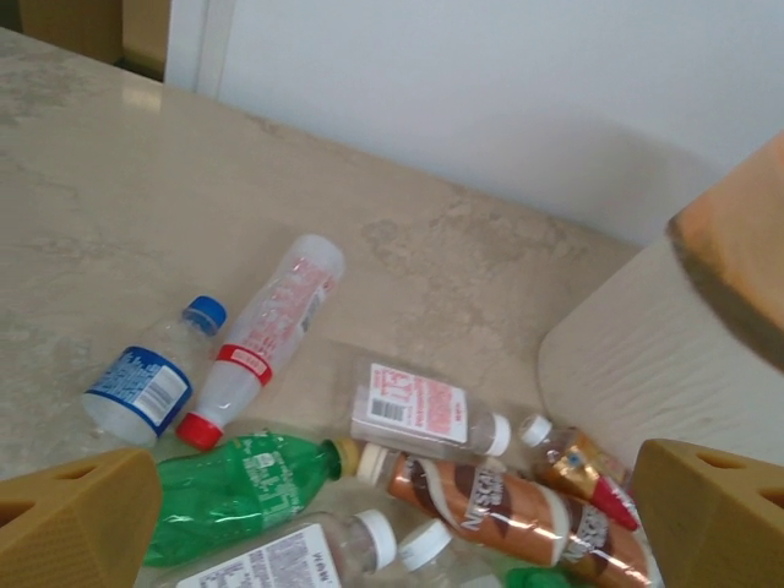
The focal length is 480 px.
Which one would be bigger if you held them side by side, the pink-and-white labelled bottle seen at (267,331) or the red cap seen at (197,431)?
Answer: The pink-and-white labelled bottle.
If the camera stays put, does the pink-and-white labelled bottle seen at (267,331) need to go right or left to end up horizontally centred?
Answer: Right.
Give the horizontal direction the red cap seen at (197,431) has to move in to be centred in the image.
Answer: Right.
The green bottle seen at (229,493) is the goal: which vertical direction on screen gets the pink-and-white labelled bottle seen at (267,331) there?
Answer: Down.
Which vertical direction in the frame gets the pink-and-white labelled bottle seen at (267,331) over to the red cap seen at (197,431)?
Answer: Down.
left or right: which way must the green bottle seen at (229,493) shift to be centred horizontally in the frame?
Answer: Right.
